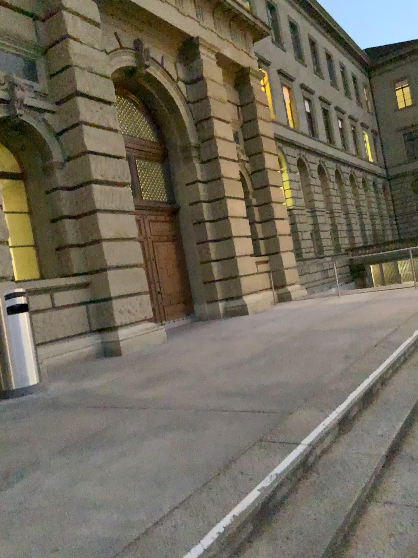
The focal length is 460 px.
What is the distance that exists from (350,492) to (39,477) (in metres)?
1.77

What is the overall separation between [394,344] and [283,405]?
6.30 feet

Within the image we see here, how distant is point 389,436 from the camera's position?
294 cm

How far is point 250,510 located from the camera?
80.7 inches

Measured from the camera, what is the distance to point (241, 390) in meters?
4.04

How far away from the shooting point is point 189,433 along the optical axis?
3135 mm

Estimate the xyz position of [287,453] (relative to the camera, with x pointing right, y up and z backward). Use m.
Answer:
(0.43, -0.99, -2.54)

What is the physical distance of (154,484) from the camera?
2.41 m

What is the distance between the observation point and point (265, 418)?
319 centimetres

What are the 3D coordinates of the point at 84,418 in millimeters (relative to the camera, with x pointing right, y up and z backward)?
(-1046, -1236, -3941)

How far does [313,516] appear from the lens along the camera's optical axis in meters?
2.13

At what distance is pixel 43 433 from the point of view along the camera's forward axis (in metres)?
3.67

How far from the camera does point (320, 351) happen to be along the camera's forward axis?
4.91m

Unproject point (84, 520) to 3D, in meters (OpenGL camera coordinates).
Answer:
(-0.57, -1.14, -2.14)
